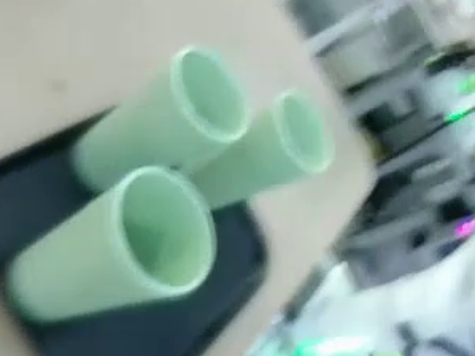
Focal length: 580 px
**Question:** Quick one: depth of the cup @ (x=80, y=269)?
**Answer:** Around 383 mm.

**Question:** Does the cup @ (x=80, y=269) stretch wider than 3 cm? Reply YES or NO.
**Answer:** YES.

